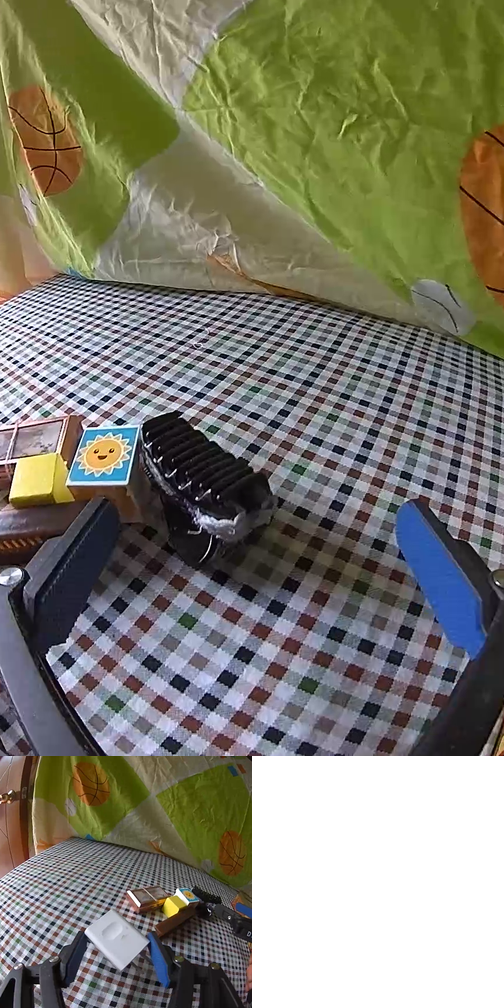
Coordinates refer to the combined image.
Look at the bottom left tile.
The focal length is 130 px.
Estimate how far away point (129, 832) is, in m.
0.37
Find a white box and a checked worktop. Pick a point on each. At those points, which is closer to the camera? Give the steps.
White box: at (118, 939), depth ≈ 10.5 cm
Checked worktop: at (35, 904), depth ≈ 17.5 cm
Depths: 10.5 < 17.5
Closer: white box
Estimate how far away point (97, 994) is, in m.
0.10
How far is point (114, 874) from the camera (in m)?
0.27
